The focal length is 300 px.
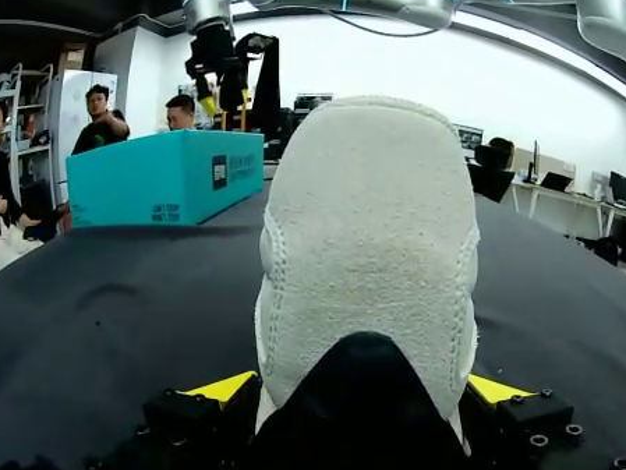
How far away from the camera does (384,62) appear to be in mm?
2740

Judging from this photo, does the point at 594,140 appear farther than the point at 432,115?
Yes

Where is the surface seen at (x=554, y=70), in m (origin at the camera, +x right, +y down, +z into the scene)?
(2.821, -2.209, 2.302)

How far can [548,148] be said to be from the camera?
8.665 feet

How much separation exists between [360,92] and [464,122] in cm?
118.8

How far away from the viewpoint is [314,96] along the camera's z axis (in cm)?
264.0

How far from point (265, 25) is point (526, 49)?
304.7 centimetres

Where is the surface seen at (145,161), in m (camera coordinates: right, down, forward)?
(-0.246, -0.111, 0.371)

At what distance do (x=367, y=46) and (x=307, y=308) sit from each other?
11.181 feet

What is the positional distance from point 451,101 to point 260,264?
3.26m

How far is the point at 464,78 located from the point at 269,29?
7.434ft

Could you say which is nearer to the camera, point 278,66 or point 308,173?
point 308,173

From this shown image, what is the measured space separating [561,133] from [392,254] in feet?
13.45

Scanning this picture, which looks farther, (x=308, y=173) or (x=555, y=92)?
(x=555, y=92)

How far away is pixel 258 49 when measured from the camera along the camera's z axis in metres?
2.12

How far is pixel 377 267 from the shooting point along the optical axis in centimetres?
7.4

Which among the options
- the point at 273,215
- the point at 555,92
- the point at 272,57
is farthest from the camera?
the point at 555,92

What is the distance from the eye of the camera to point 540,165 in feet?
8.61

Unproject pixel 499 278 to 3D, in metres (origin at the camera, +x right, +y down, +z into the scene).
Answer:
(0.182, 0.040, 0.245)

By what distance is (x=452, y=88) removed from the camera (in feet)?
8.82

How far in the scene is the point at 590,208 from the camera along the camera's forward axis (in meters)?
2.70

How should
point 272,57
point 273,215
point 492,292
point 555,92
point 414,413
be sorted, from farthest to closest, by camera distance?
point 555,92
point 272,57
point 492,292
point 273,215
point 414,413

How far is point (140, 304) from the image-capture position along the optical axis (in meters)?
0.20
